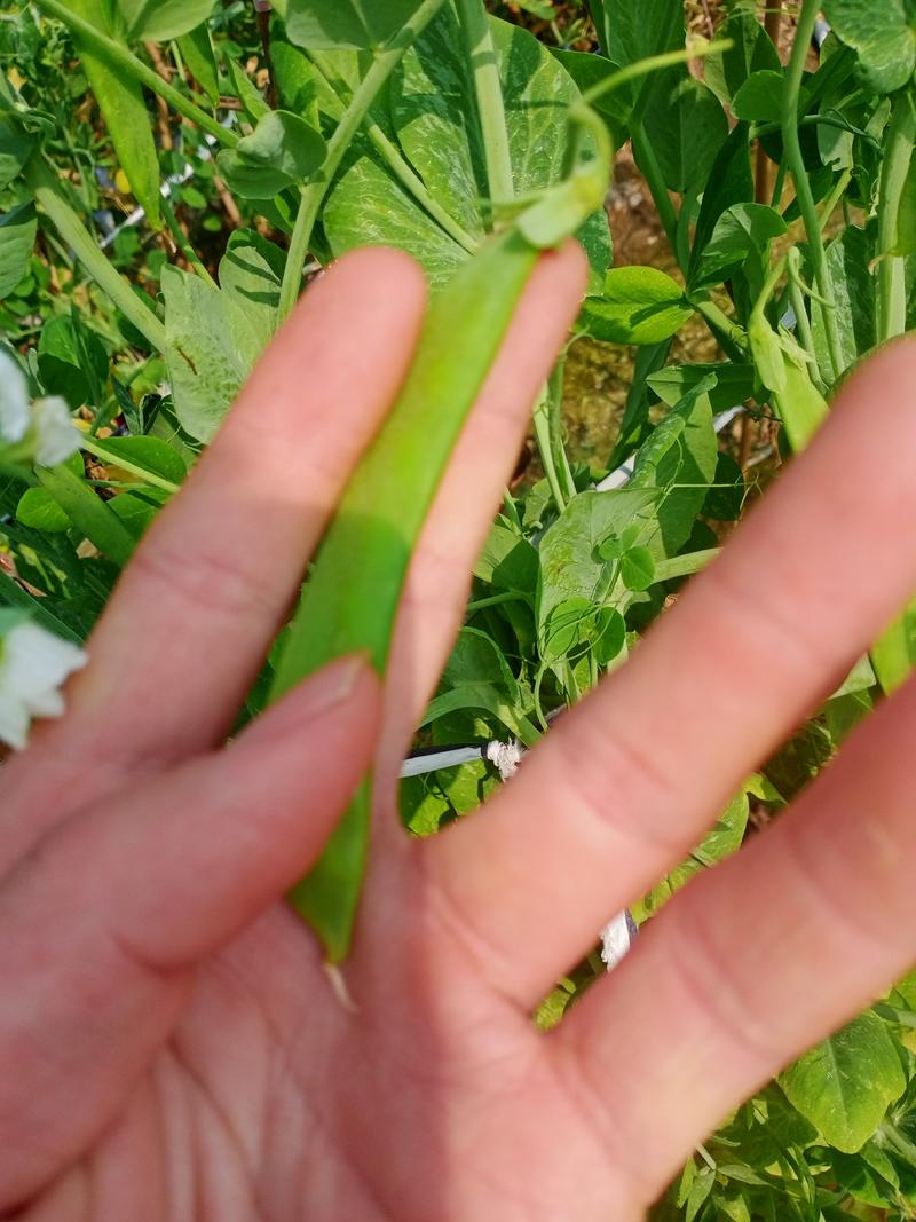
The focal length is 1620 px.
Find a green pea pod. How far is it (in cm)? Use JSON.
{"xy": [412, 487], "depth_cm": 21.4}
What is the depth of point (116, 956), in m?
0.191
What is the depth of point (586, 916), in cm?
22.5
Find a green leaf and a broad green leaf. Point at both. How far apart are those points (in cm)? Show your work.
Green leaf: at (205, 351), depth ≈ 25.3 cm
Broad green leaf: at (458, 150), depth ≈ 25.9 cm
Offset in the image plane ≈ 5.1 cm
Depth offset = 25.9 - 25.3 = 0.6 cm
Straight-line distance = √(offset in the image plane² + depth offset²) = √(5.1² + 0.6²) = 5.1 cm
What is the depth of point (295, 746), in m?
0.189
